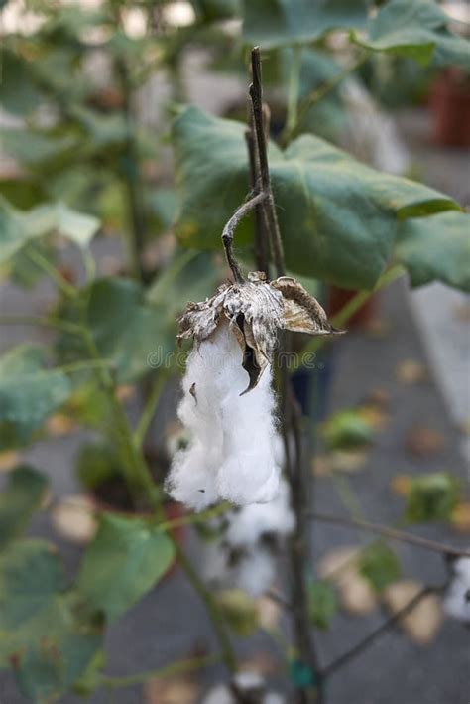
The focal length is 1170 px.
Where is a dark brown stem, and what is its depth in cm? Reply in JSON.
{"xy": [264, 164], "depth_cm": 39.4}
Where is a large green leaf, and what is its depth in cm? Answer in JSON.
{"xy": [304, 197], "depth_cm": 45.5}
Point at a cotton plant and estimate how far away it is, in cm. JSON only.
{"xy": [237, 389], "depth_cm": 36.8}
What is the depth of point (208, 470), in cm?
39.5
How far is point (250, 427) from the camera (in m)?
0.370
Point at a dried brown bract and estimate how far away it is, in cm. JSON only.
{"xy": [257, 317], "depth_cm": 35.6}
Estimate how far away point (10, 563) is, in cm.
66.5
